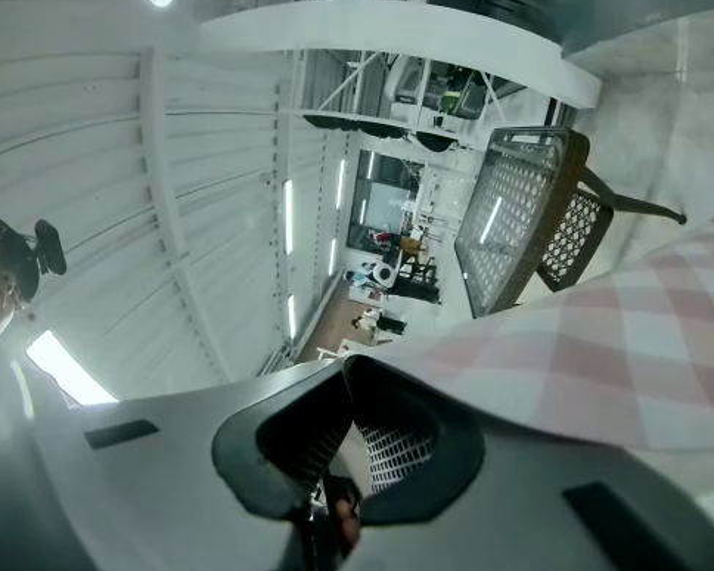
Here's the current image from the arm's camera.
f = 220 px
Q1. what depth is the surface at (272, 189) at
Answer in feet.
A1. 8.6 ft

Q2. The surface at (245, 158) — depth? Answer in feet.
A2. 6.8 ft

Q3. I want to know how far the surface at (154, 303) is from the camera. Answer in feet.
A3. 5.7 ft

Q4. What's the z-distance of the surface at (229, 284) from the camera? Answer in feet.
A4. 8.5 ft

Q5. Please tell me the depth of the surface at (270, 105) as seen from the camera. Answer in feet.
A5. 6.5 ft

Q6. How far away from the viewer does the surface at (179, 359) sit? Answer in feet.
A6. 7.2 ft

Q7. Is the surface at (250, 201) less than 5 ft from the camera?
A7. No

